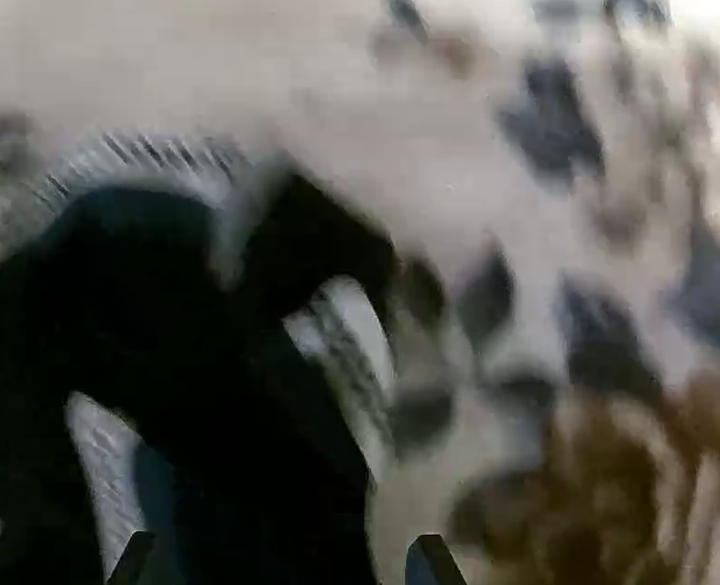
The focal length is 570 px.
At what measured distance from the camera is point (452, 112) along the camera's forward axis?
141 mm

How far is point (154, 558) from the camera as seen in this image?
94 millimetres

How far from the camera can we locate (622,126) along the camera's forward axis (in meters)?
0.135

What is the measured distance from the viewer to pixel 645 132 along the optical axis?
0.135m

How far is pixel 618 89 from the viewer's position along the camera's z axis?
0.448 feet

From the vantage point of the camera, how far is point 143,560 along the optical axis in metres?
0.091

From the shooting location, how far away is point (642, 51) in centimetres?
13.7

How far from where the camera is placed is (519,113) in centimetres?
13.9
